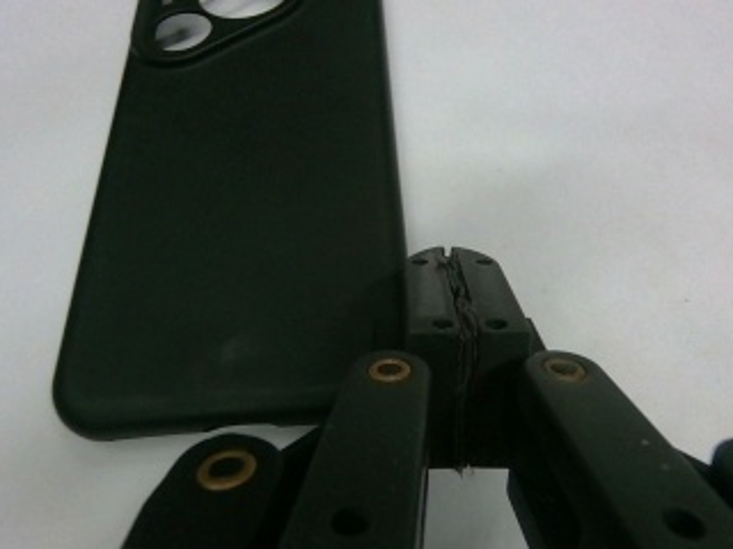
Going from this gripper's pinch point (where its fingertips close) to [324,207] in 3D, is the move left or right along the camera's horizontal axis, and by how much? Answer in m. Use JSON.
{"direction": "left", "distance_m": 0.028}

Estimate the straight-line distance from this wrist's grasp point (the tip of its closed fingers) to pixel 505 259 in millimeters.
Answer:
24

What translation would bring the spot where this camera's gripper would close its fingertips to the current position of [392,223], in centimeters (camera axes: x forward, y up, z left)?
(0.9, 2.0, 1.1)

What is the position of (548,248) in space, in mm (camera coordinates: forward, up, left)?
(124, 7, -47)

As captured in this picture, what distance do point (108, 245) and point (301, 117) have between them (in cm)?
5.8

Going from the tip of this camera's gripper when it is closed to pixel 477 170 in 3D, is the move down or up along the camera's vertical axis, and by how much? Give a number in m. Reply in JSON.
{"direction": "up", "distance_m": 0.037}

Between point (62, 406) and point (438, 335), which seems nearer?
point (438, 335)

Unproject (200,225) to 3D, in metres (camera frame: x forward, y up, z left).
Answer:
(0.125, 0.012, 0.040)

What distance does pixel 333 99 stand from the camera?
0.139 metres

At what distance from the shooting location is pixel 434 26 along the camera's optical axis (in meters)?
0.162

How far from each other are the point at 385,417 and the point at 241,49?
5.04 inches

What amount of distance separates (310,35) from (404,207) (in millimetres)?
63

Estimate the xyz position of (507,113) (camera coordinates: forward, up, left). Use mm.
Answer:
(144, 48, -42)

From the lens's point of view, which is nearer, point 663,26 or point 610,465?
point 610,465

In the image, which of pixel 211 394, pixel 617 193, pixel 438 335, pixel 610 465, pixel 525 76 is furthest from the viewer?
pixel 525 76

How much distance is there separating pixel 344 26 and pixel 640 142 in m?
0.094

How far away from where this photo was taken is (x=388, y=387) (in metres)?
0.066

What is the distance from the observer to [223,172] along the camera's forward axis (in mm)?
131

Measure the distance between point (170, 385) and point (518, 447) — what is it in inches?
2.88

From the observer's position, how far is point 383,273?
11.5 cm

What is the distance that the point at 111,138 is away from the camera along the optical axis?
14.0 cm

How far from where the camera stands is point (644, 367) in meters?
0.109

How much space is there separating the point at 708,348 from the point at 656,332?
12mm

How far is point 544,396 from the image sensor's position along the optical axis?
65 mm

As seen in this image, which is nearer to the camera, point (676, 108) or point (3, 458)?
point (3, 458)

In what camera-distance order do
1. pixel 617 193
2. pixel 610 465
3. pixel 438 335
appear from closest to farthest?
pixel 610 465
pixel 438 335
pixel 617 193

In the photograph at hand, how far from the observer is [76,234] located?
0.451 feet
